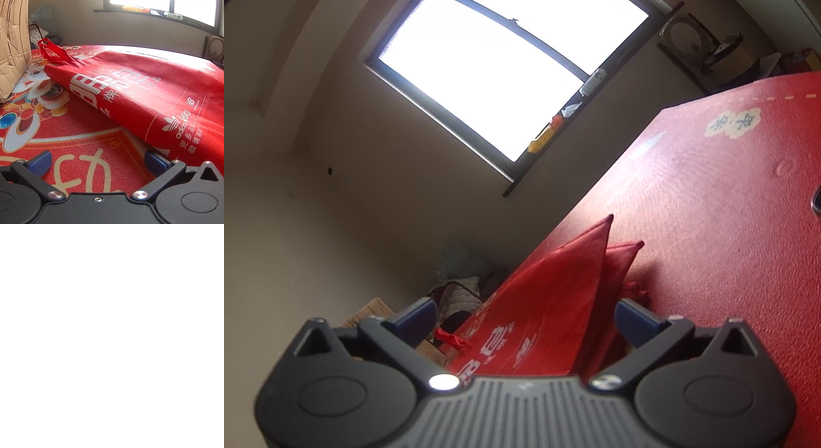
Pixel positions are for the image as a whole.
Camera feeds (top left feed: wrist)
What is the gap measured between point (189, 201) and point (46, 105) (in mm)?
227

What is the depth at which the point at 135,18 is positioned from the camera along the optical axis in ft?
3.65

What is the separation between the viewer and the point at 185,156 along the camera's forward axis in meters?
0.12

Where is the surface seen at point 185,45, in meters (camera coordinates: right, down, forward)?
(0.762, -0.683, 1.250)

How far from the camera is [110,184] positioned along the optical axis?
0.413ft

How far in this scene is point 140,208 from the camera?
52 mm

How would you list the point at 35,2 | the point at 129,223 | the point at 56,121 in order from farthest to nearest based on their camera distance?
the point at 35,2
the point at 56,121
the point at 129,223

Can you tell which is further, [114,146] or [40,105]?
[40,105]

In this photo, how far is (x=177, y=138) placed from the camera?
0.426 feet

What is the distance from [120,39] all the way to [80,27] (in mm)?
378

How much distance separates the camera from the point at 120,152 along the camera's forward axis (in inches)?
6.20

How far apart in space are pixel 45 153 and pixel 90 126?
7.9cm

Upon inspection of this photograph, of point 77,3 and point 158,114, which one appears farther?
point 77,3

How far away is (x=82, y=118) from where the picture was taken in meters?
0.20

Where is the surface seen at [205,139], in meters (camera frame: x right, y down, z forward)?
(0.095, 0.026, 0.124)

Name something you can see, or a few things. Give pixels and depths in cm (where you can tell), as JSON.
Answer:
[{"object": "bag", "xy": [146, 99]}, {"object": "red mat", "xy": [63, 131], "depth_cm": 17.9}]

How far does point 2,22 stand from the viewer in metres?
0.19

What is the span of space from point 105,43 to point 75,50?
0.81m
